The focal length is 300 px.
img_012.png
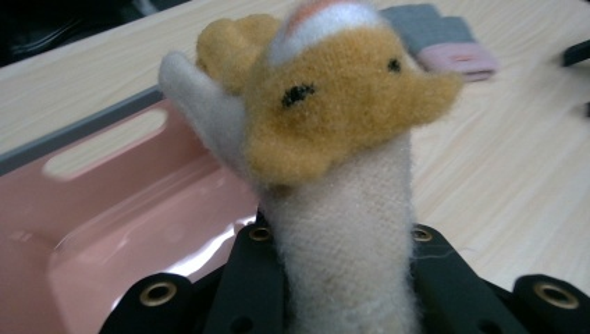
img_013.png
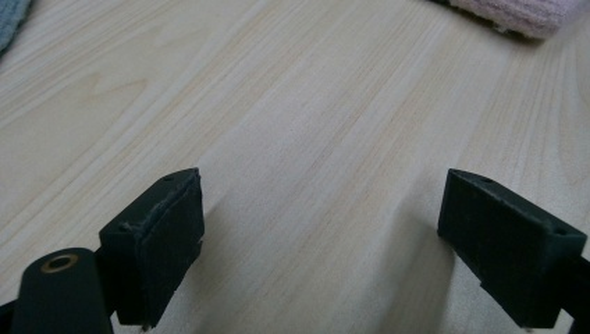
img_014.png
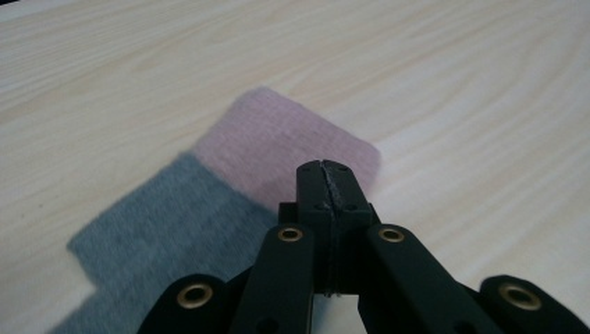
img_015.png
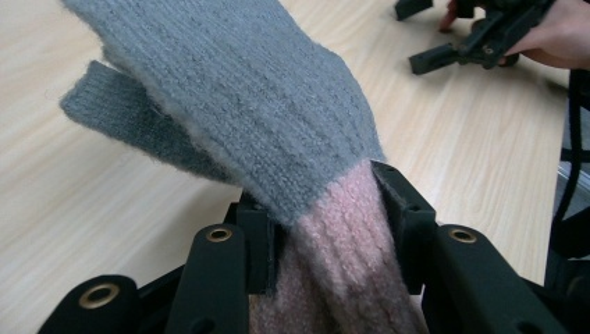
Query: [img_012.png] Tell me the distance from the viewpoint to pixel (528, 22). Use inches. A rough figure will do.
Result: Looks like 17 in.
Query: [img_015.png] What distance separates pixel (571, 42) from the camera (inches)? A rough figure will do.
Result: Maybe 11 in.
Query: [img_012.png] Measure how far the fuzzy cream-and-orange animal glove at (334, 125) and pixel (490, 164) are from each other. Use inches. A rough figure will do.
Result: Close to 12 in.
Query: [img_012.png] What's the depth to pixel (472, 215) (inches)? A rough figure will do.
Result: Depth: 11 in.
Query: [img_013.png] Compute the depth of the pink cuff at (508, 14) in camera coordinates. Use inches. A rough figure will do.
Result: I'd estimate 5 in.
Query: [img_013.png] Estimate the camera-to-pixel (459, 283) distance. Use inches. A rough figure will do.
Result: Approximately 4 in.
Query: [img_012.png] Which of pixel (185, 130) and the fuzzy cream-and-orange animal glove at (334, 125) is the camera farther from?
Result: The more distant is pixel (185, 130).
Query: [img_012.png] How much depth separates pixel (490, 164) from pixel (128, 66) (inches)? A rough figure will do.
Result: Depth difference is 2 in.
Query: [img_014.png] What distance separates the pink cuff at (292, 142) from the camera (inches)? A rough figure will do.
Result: Depth: 6 in.
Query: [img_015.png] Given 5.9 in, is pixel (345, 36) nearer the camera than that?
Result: no
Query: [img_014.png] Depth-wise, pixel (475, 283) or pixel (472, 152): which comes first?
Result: Going with pixel (475, 283).
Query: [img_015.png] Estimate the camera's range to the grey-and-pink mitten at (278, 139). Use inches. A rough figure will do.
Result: Looks like 3 in.
